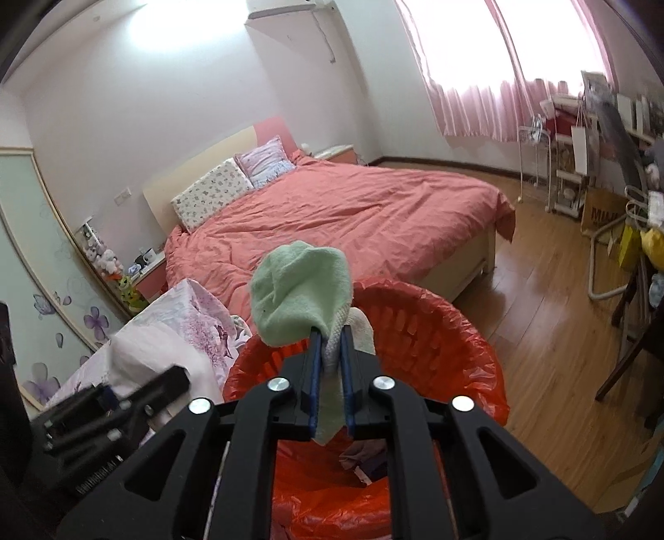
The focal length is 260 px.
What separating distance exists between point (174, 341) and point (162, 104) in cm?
236.5

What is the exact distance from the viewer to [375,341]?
1.147 feet

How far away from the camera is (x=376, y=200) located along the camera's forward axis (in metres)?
1.068

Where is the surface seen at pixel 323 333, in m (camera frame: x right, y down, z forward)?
(-0.004, 0.027, 0.109)

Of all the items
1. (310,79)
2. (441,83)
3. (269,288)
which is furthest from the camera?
(310,79)

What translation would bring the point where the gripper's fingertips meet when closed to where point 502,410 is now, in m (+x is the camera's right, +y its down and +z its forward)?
(0.124, 0.066, 0.007)

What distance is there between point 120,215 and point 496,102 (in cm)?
329.8

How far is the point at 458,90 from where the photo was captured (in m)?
1.582

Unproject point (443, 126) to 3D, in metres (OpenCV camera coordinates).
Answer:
(1.043, -1.362, 1.973)

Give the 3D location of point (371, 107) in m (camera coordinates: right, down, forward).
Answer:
(0.462, -1.932, 2.576)

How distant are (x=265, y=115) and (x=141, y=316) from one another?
2326 millimetres

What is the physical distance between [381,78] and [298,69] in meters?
0.894

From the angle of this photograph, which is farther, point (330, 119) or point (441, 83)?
point (330, 119)

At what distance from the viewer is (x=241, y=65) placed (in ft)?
5.785

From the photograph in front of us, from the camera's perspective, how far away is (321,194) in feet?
4.573

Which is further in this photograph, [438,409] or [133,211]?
[133,211]

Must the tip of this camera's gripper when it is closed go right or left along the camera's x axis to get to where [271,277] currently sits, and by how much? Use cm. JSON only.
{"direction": "left", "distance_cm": 3.3}

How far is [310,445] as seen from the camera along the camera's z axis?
0.323m

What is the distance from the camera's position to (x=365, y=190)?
120.8 cm

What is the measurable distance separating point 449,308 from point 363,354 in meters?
0.171

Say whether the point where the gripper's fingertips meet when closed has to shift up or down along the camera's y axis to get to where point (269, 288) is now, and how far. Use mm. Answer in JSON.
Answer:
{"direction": "up", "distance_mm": 27}

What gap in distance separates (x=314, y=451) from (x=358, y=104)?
10.479 ft

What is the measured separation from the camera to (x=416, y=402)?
0.213 feet

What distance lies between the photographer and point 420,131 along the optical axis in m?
2.306

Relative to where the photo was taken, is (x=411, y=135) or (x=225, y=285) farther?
(x=411, y=135)

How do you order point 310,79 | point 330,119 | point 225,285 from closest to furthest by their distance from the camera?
point 225,285, point 310,79, point 330,119

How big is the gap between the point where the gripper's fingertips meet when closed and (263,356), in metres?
0.202
